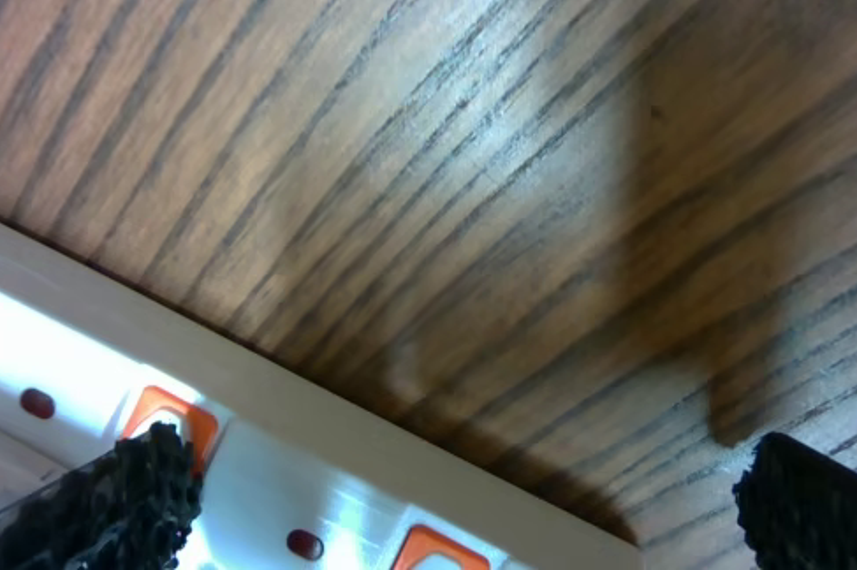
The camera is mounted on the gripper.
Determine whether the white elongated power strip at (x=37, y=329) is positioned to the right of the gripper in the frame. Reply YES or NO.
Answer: NO
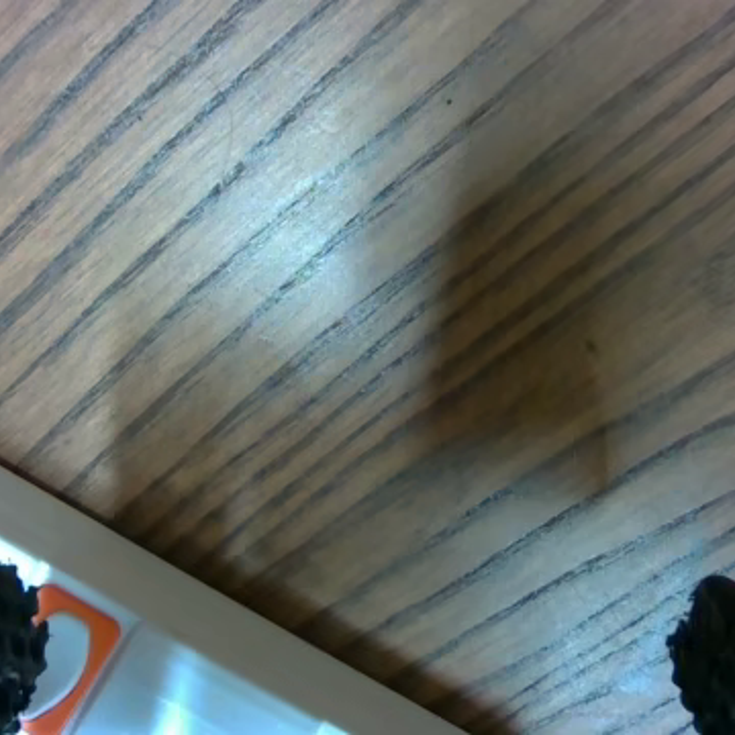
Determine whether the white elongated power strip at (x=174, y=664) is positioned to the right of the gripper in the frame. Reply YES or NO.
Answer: NO
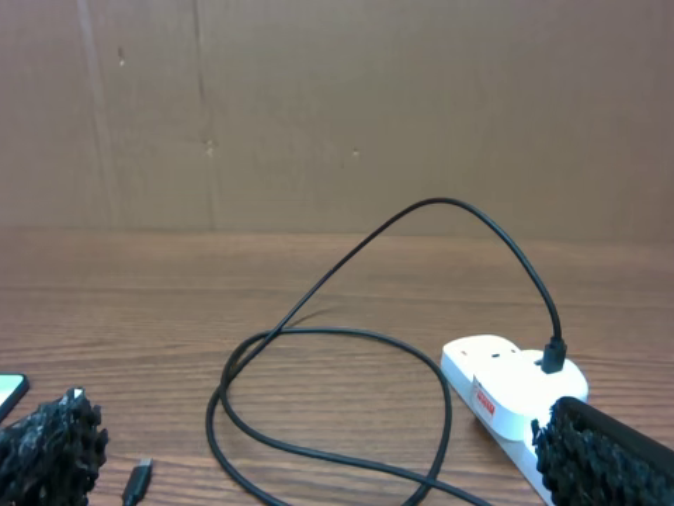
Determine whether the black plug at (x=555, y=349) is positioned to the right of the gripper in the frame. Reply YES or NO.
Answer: YES
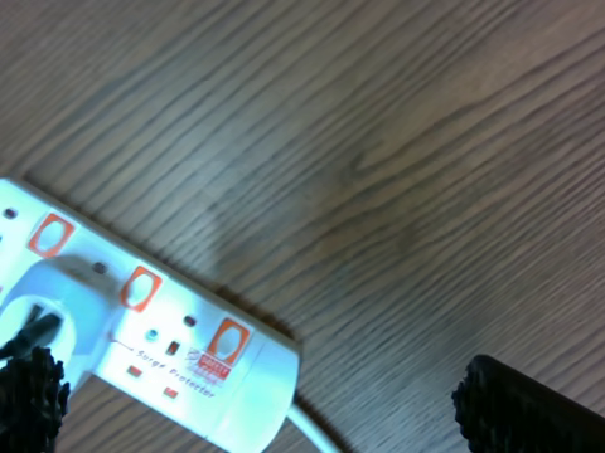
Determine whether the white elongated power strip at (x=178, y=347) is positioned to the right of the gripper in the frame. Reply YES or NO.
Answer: NO
